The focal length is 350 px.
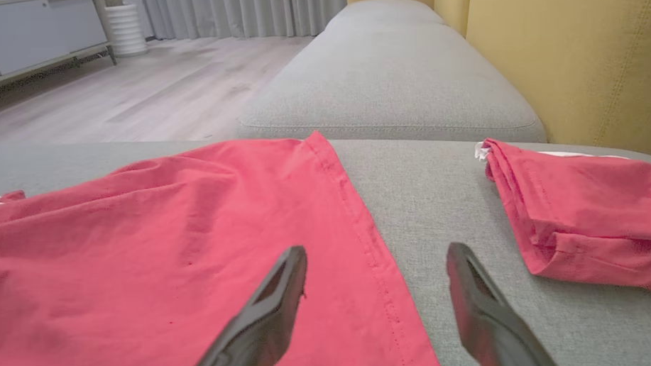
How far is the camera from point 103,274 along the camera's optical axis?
21.8cm

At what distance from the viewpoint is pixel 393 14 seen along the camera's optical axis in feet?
5.379

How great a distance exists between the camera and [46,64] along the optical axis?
7.628 ft

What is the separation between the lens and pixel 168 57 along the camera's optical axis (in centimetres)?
304.6

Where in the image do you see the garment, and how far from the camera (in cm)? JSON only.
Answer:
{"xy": [130, 271], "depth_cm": 22.1}

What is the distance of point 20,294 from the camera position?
0.195 metres

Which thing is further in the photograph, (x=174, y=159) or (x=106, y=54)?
(x=106, y=54)

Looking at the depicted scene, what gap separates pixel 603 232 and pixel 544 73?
55.3 cm

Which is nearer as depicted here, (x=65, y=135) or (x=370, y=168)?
(x=370, y=168)

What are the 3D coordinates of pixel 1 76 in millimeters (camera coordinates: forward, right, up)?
(2057, -1693, 551)

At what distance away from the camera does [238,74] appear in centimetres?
238.5

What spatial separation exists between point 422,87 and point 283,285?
61.5 cm

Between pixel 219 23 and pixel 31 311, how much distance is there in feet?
13.071

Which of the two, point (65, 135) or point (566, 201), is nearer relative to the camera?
point (566, 201)

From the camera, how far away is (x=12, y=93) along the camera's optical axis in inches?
94.97

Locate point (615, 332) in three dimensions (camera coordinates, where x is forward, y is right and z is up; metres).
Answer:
(0.164, 0.160, -0.081)

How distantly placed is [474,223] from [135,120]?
1798 mm

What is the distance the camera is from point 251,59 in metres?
2.758
